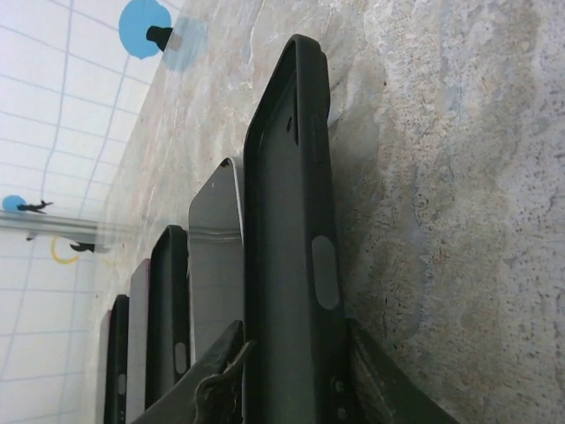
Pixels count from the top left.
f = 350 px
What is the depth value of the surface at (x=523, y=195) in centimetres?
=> 7.8 centimetres
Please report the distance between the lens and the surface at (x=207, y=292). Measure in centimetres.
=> 19.5 centimetres
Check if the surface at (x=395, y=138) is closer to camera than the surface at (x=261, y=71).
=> yes
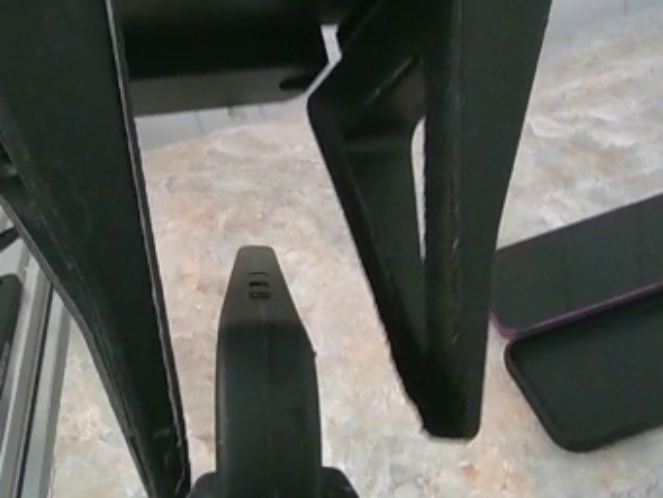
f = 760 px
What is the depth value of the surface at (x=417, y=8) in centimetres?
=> 12.3 centimetres
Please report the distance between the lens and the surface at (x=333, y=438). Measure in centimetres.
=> 40.0 centimetres
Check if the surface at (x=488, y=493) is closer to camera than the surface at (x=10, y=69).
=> no
